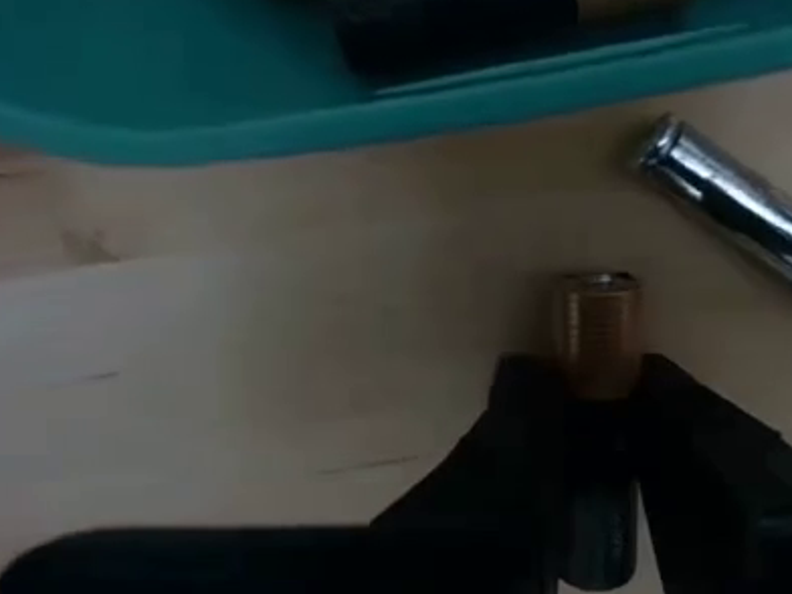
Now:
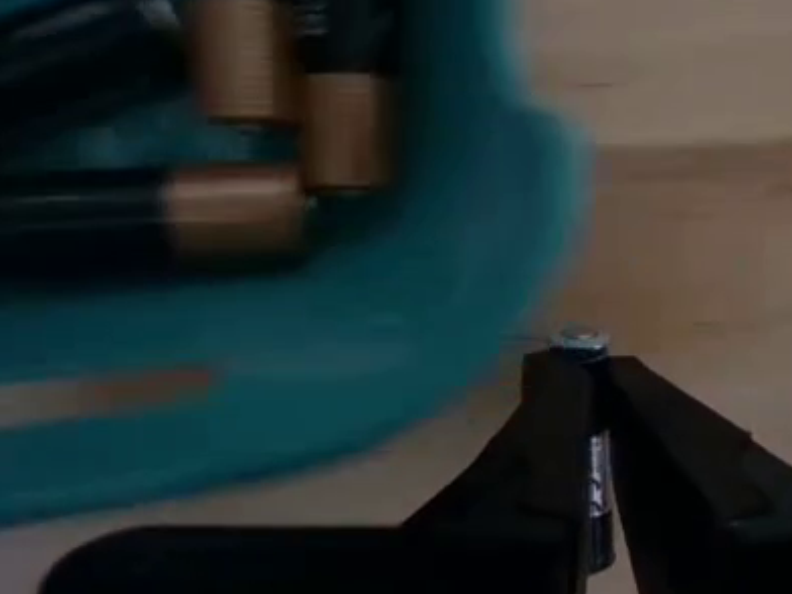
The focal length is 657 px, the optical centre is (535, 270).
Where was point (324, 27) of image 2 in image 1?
out of view
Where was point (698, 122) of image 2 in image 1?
out of view
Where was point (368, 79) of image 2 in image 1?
out of view
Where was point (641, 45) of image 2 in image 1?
out of view
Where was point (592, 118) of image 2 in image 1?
out of view
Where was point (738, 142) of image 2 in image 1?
out of view
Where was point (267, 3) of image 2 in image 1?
out of view
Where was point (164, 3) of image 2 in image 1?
out of view
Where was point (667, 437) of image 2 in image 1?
on the gripper
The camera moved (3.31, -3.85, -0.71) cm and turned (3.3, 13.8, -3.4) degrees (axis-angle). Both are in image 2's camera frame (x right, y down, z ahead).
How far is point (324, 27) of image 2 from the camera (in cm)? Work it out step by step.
Match in image 1: out of view, so can't triangulate
Depth: about 9.3 cm
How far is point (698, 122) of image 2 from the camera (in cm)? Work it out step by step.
Match in image 1: out of view, so can't triangulate
Depth: about 11.7 cm
